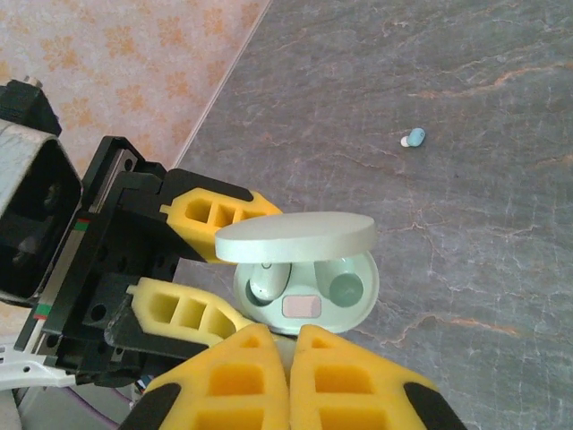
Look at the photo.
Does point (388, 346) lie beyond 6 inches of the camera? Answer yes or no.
yes
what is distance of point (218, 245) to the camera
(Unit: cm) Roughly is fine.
Somewhere near 12 centimeters.
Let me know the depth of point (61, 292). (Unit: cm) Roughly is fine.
Its depth is about 13 centimeters.
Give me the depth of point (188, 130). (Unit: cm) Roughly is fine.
It's roughly 74 centimeters from the lens.
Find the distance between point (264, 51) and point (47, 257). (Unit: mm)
The distance is about 574 millimeters.
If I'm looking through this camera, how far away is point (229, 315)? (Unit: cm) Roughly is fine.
Around 13 centimeters.
